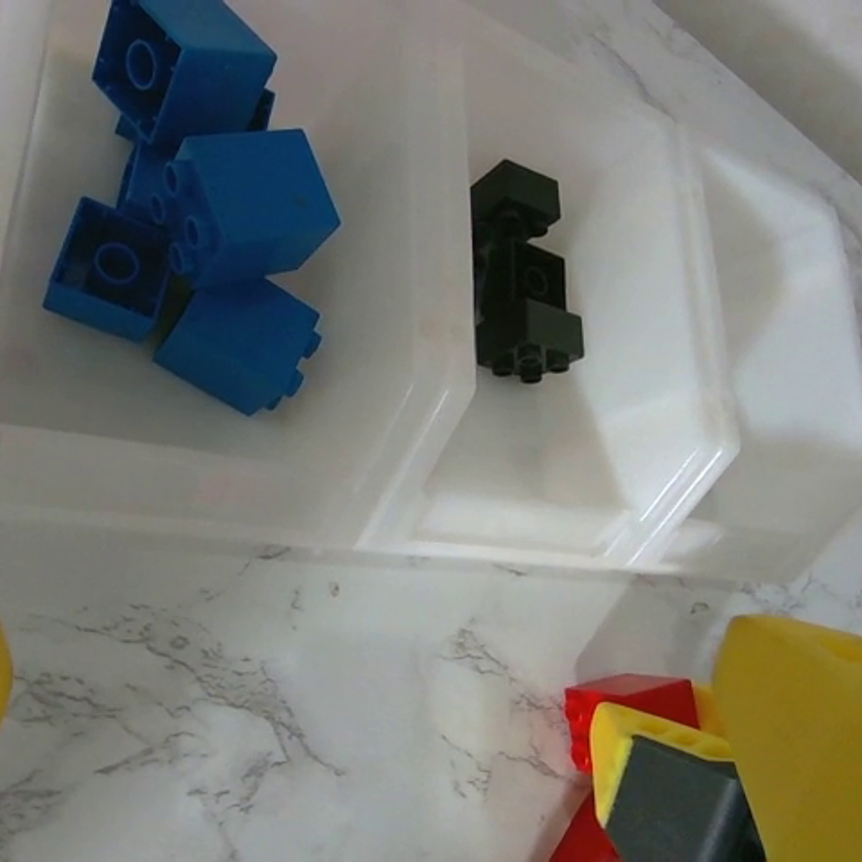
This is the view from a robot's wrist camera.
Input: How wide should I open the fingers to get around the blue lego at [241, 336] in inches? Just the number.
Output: 1.7
